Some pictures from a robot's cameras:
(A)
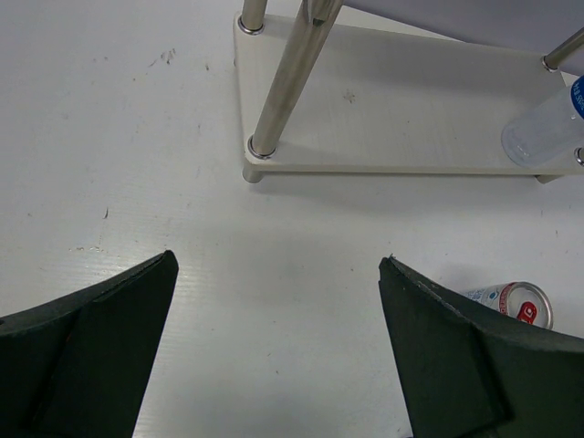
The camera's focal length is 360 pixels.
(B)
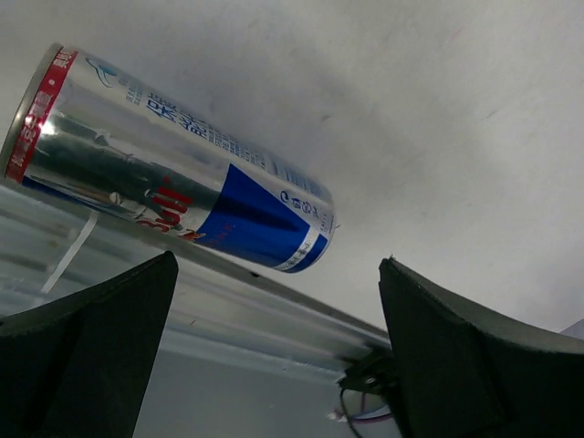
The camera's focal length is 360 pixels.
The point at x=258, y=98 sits seventeen centimetres from the camera.
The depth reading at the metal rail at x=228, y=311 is twenty-seven centimetres.
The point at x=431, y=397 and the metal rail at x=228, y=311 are nineteen centimetres apart.
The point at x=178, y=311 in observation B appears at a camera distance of twenty-five centimetres.
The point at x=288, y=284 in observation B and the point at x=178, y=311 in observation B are eight centimetres apart.
